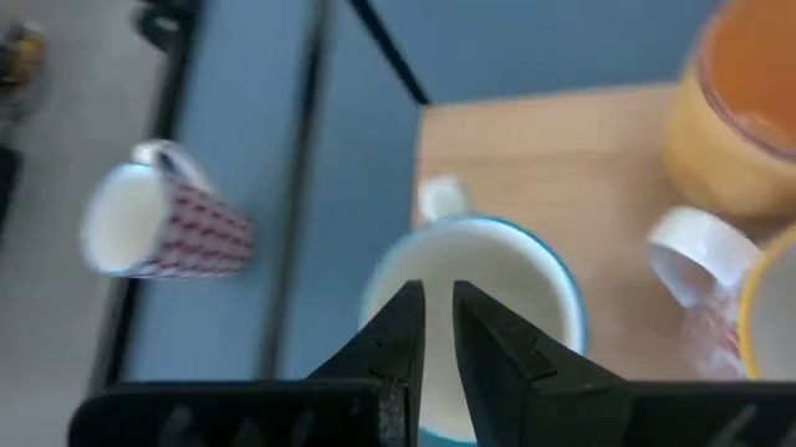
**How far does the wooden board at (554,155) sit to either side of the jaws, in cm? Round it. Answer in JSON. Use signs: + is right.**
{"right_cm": 9}

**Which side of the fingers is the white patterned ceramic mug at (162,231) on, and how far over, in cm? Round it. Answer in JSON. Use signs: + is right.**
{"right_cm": -18}

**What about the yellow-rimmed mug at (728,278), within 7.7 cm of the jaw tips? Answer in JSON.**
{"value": false}

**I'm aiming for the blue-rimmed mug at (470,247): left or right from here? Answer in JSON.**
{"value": "right"}

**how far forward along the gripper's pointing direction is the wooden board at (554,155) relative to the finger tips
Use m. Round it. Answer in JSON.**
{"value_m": 0.16}

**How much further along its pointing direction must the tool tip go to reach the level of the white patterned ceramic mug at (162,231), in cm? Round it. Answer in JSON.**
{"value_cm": 16}

